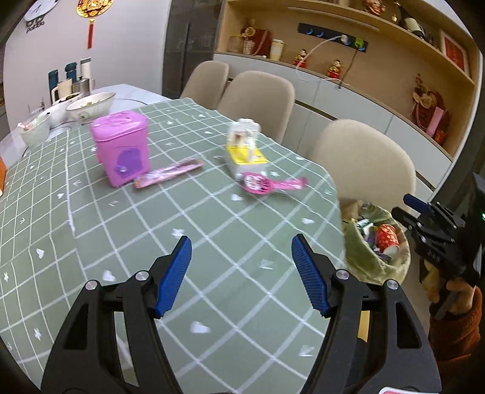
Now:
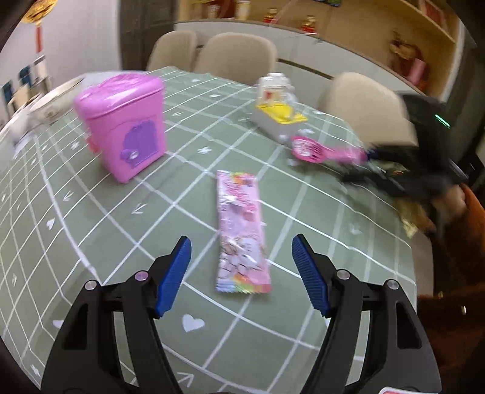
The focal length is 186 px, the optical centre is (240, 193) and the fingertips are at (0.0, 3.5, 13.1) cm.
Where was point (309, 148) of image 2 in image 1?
[259, 183]
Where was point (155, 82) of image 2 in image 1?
[143, 122]
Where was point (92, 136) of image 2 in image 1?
[98, 152]
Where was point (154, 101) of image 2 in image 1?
[140, 136]
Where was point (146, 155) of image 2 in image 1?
[131, 171]
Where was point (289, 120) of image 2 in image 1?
[247, 161]
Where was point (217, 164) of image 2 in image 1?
[173, 187]
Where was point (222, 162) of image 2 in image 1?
[178, 187]
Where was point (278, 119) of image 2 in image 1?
[237, 159]
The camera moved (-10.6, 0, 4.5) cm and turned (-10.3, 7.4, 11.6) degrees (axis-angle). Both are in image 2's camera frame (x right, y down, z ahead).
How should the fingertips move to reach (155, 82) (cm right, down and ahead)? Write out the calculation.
Same point in image 1: (143, 122)
Lens distortion: too large to triangulate
Depth by eye ≈ 12.4 cm
Right of the camera ≈ -7.1 cm
Down from the camera ≈ -9.3 cm
From the fingertips = (right, down, depth) - fingertips = (-7.1, -9.3, 12.4) - (0.0, 3.5, 13.1) = (-7.1, -12.8, -0.7) cm
Between the fingers? no
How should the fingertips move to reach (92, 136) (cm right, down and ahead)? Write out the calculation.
Same point in image 1: (98, 152)
Lens distortion: too large to triangulate
Depth by eye ≈ 11.3 cm
Right of the camera ≈ -12.4 cm
Down from the camera ≈ -4.8 cm
From the fingertips = (right, down, depth) - fingertips = (-12.4, -4.8, 11.3) - (0.0, 3.5, 13.1) = (-12.4, -8.3, -1.8) cm
Between the fingers? no
